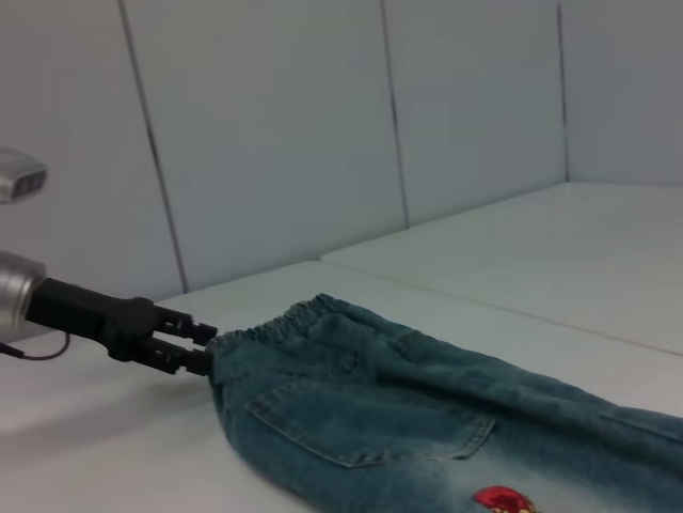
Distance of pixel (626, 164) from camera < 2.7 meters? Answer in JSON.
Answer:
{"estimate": true}
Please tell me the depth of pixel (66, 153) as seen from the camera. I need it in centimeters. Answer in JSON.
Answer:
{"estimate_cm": 77.8}
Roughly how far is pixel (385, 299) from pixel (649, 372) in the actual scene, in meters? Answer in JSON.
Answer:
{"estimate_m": 0.308}
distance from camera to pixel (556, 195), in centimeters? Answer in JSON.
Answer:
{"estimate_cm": 112.1}
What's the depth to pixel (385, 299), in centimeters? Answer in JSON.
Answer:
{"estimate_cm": 72.9}
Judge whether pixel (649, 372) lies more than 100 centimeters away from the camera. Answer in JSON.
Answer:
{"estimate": false}
